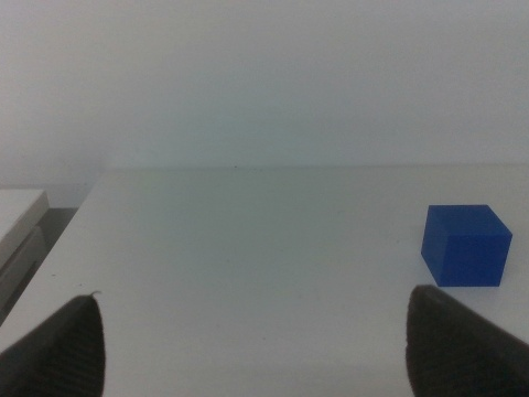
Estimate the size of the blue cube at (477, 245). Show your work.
Actual size: about 6.9 cm
Opposite edges: (422, 245), (509, 245)
Size in pixels = 509 - 422 = 87 px
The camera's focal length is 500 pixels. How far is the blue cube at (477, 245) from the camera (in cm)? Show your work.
Distance from the camera = focal length * actual size / size in pixels = 500 * 6.9 / 87 = 39.7 cm
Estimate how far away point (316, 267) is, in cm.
44.8
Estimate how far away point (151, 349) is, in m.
0.365
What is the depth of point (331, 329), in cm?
37.8
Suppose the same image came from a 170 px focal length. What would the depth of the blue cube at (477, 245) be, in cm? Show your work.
Distance from the camera = focal length * actual size / size in pixels = 170 * 6.9 / 87 = 13.5 cm
